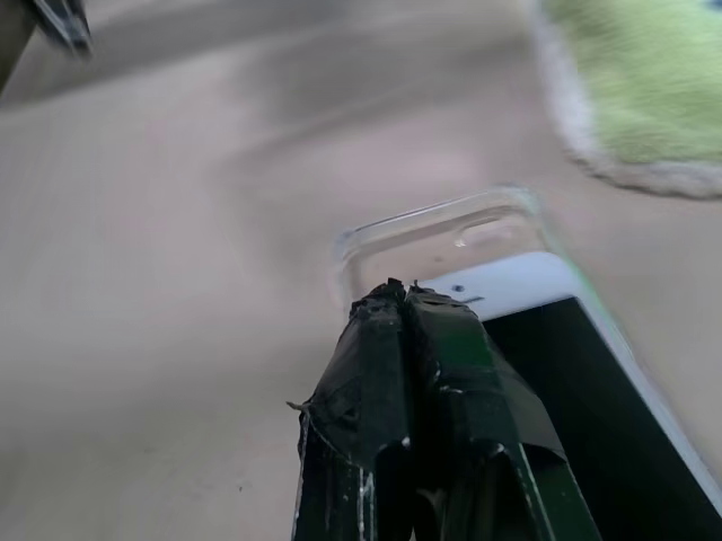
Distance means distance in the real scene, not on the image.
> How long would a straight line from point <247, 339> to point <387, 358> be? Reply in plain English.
Estimated: 6.0 cm.
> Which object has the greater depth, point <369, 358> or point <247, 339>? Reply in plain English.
Point <247, 339> is the more distant one.
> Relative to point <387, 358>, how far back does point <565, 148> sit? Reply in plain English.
My estimate is 6.8 cm.
